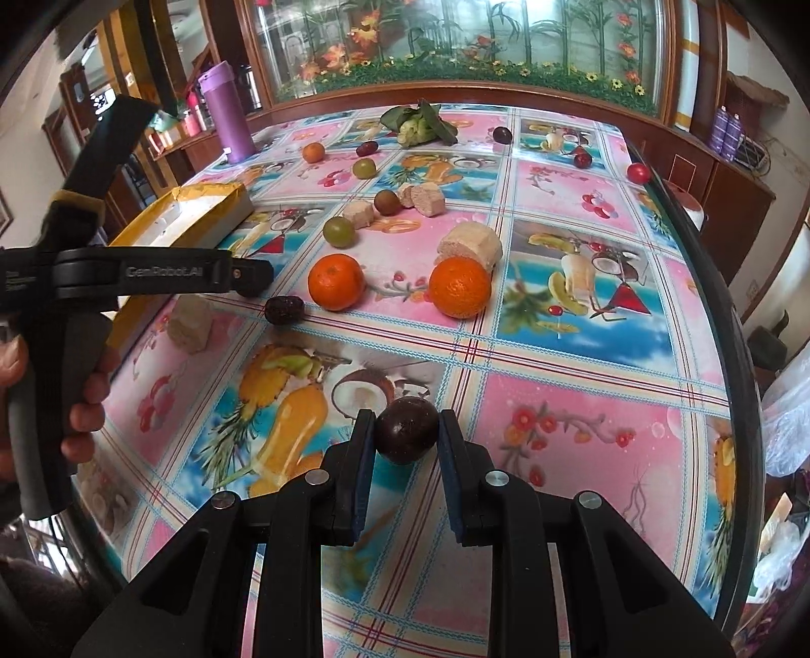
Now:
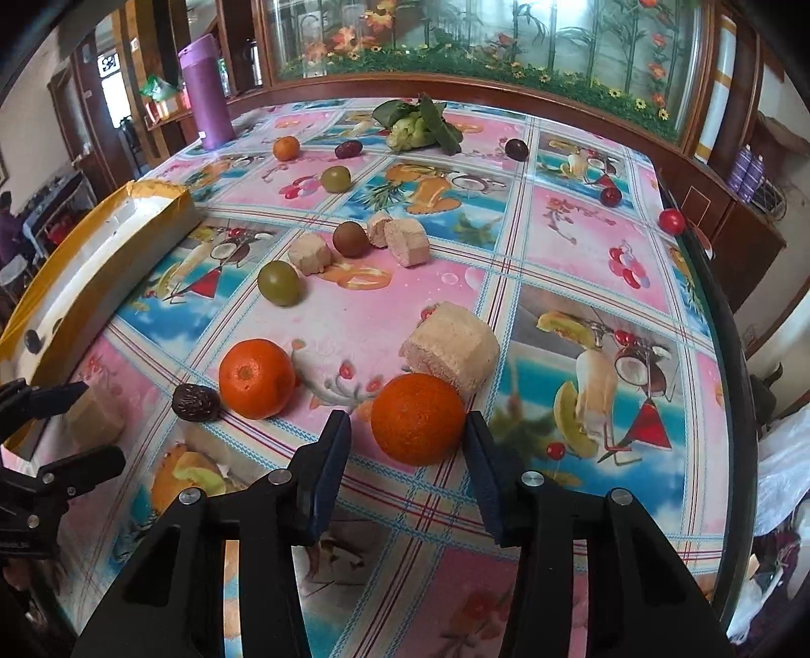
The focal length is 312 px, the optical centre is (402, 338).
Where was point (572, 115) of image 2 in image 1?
[554, 103]
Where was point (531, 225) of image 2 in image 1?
[518, 186]
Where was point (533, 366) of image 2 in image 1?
[529, 264]
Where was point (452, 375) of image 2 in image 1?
[476, 256]
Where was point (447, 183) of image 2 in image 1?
[450, 165]
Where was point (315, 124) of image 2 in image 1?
[330, 133]
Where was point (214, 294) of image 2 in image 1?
[283, 250]
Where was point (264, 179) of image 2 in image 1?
[300, 177]
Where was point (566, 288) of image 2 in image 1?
[548, 220]
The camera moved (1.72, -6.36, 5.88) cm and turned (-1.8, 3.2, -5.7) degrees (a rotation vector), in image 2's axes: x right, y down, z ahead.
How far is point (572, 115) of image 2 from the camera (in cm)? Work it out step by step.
Match in image 1: (554, 103)
Lens distortion: too large to triangulate
Depth by eye ≈ 74.8 cm
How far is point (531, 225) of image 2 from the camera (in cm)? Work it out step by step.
Match in image 1: (518, 186)
Lens distortion: too large to triangulate
Depth by eye ≈ 21.4 cm
